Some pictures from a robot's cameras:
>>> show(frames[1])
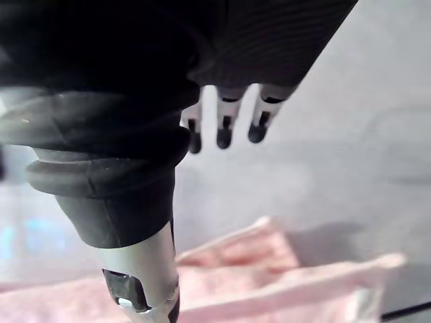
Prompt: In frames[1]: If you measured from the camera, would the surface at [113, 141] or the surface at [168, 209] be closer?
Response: surface at [113, 141]

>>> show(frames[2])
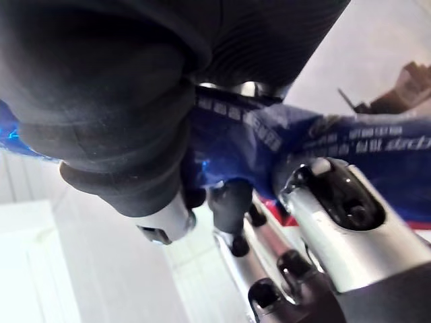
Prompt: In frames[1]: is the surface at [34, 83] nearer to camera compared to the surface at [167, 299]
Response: yes

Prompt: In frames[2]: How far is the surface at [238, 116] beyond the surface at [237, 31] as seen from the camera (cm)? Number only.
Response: 2.6

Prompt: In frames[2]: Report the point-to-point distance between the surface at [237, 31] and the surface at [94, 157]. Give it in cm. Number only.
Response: 5.9

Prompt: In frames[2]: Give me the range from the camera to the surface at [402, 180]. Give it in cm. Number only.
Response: 9.2

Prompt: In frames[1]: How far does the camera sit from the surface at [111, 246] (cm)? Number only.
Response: 6.9

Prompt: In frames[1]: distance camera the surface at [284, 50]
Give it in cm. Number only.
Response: 6.8

